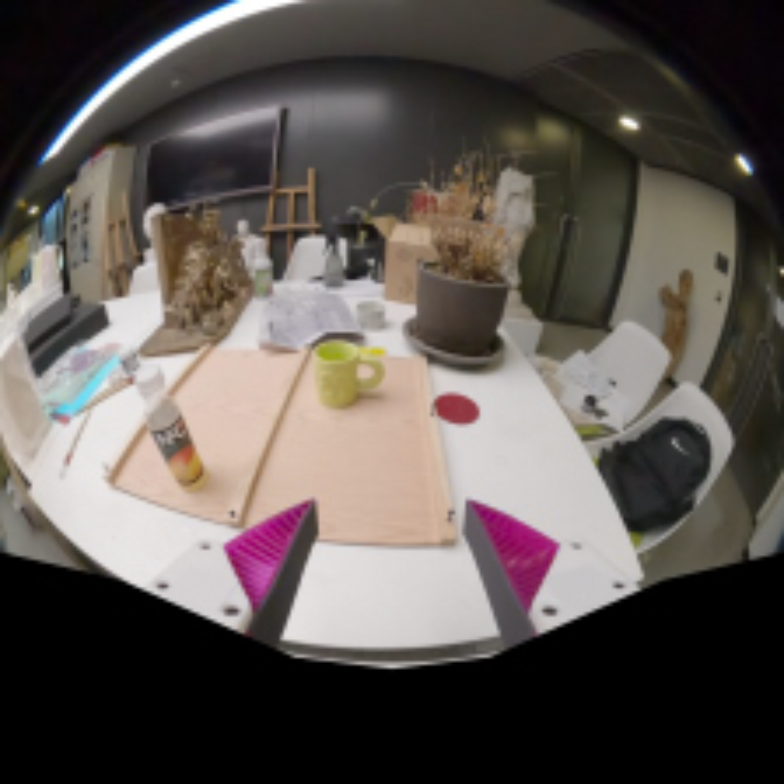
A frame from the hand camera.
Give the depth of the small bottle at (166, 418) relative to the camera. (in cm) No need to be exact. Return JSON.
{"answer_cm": 30}
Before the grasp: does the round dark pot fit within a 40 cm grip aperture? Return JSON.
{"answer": true}
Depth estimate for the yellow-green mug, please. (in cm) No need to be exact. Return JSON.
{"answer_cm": 51}
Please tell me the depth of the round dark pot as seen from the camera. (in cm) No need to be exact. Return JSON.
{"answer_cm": 66}
